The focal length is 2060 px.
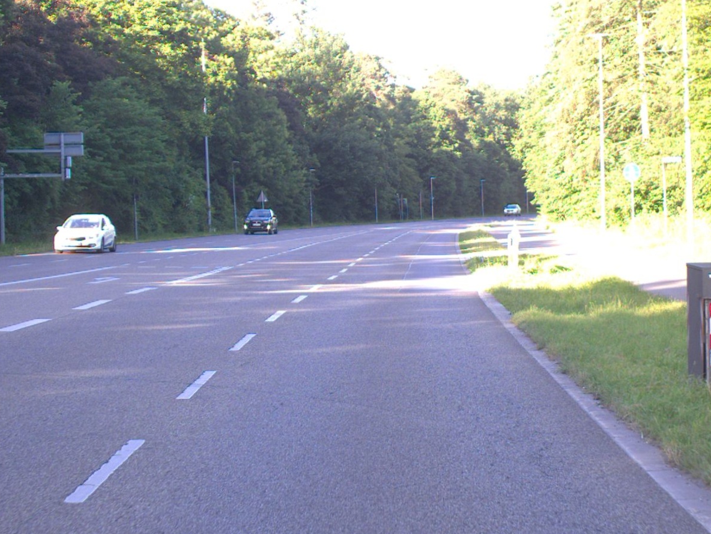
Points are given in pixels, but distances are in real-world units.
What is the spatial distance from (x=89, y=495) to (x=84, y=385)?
7128 mm

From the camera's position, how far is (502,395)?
1761cm

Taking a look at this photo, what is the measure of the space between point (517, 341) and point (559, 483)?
42.9 ft

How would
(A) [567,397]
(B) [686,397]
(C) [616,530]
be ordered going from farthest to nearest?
(A) [567,397], (B) [686,397], (C) [616,530]

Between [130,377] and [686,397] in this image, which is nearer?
[686,397]

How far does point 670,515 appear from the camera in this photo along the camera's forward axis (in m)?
10.7

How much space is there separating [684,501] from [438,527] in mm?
1646

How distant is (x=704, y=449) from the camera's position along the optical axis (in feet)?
41.8

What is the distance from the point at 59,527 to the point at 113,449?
327 cm

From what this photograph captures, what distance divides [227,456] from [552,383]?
628 centimetres

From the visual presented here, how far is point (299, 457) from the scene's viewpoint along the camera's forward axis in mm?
13038

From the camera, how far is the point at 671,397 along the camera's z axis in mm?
15794

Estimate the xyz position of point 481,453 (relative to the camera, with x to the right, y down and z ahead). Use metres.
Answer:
(0.81, 1.19, 13.28)

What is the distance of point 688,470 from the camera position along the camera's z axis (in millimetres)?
12385

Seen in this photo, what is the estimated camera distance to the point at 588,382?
18666 mm

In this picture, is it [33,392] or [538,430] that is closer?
[538,430]

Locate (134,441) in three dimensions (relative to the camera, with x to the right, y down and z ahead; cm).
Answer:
(-149, 117, 1387)

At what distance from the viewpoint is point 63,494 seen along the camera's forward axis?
11.4 m

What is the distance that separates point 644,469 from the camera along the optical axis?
12.6m

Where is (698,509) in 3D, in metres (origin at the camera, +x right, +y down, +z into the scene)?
(1.83, 1.28, 10.96)

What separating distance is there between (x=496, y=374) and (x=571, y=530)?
9.79 meters

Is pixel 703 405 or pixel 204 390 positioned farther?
pixel 204 390

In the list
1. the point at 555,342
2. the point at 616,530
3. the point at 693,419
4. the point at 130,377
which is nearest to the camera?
the point at 616,530
